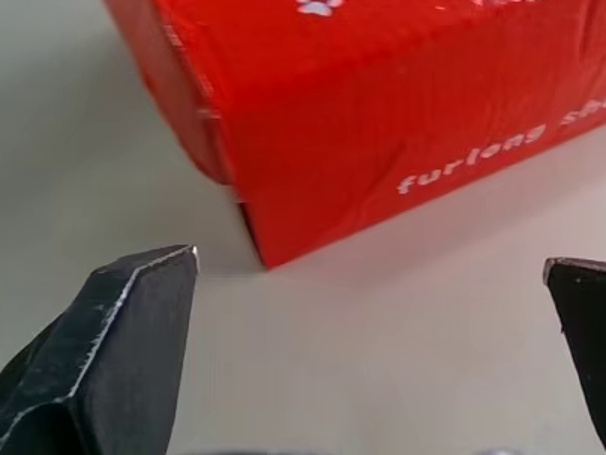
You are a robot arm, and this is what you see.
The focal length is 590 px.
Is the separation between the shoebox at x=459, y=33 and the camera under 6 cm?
No.
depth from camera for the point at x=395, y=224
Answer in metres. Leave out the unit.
0.19
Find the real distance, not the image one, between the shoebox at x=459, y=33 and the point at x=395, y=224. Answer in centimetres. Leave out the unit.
7
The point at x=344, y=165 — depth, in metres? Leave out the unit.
0.16
